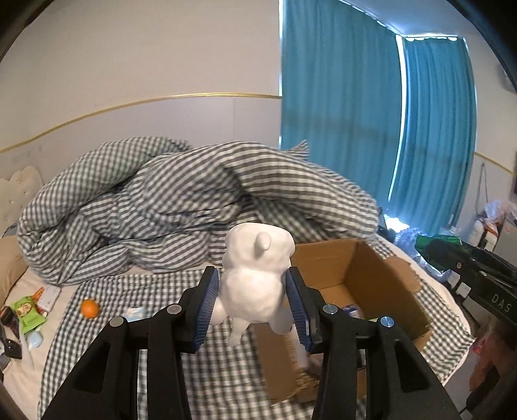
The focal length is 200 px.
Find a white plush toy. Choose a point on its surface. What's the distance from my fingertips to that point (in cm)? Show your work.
Where the fingertips would meet: at (250, 273), depth ~ 13.1 cm
White plush toy: at (255, 258), depth ~ 11.3 cm
Ahead = object depth - fingertip depth = 11.3 - 13.1 = -1.8 cm
Right of the fingertips ~ 0.3 cm
Down from the fingertips ~ -1.3 cm
Total distance = sqrt(ahead**2 + right**2 + down**2) = sqrt((-1.8)**2 + 0.3**2 + (-1.3)**2) = 2.2 cm
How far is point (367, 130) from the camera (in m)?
1.55
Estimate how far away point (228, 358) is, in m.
0.33
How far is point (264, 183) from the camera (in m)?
0.46
